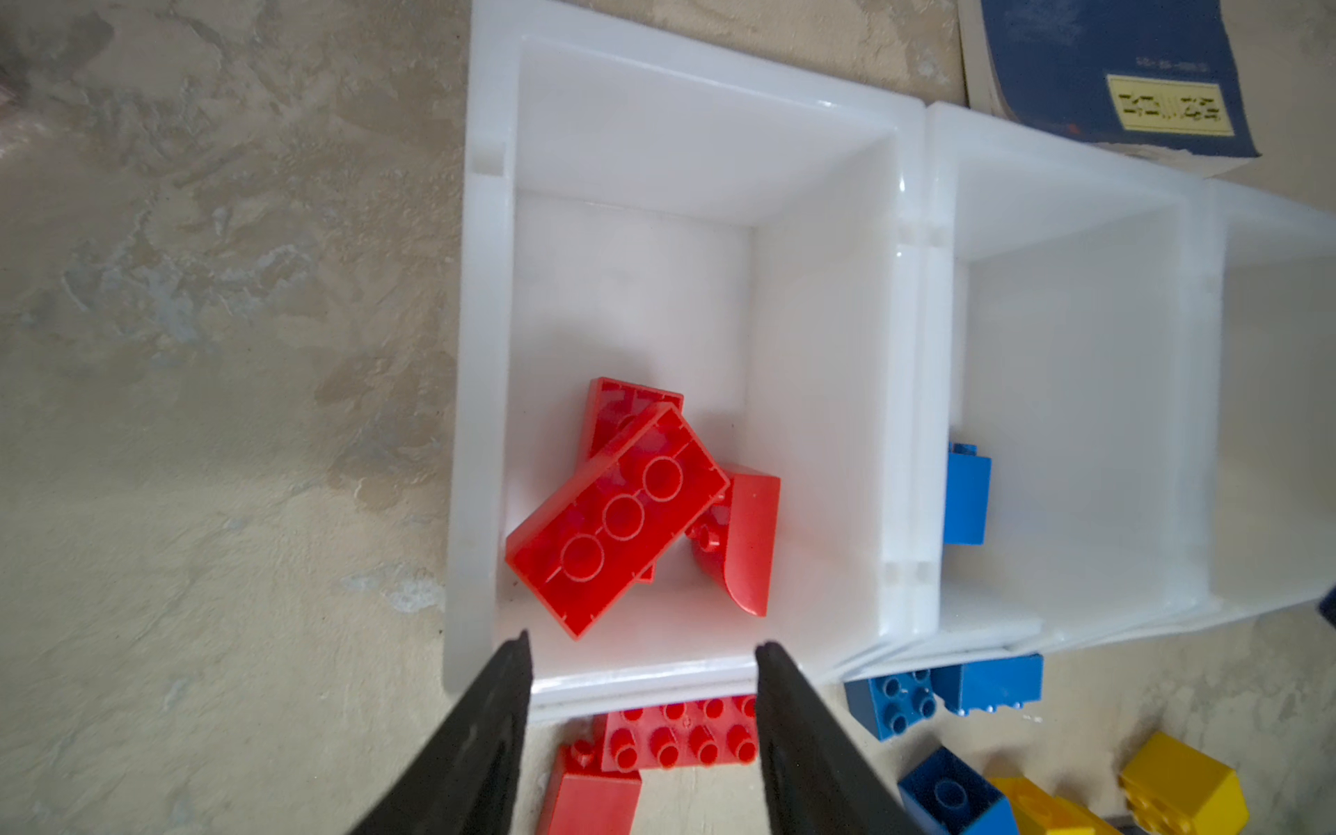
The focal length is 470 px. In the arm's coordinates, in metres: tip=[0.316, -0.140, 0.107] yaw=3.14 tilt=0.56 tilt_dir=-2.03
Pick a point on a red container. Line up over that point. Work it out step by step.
Red container: pixel (486, 362)
Spot straight below the gripper: (599, 595)
Error right in the image ≈ -0.030 m
Error up in the image ≈ 0.060 m
Image right, in the arm's axes = (cos(yaw), sin(yaw)) = (cos(3.14), sin(3.14)) = (-1.000, 0.002)
Image up, in the arm's axes = (-sin(yaw), cos(yaw)) = (-0.002, -1.000)
Move = error right · image right + error up · image up = -0.030 · (-1.000, 0.002) + 0.060 · (-0.002, -1.000) = (0.030, -0.060) m
Goal = tip + move = (0.316, -0.140) + (0.030, -0.060) = (0.346, -0.200) m
Length of the move = √(0.030² + (-0.060)²) = 0.067 m
Lined up already (within 0.02 m)? 0.067 ≥ 0.02, so no
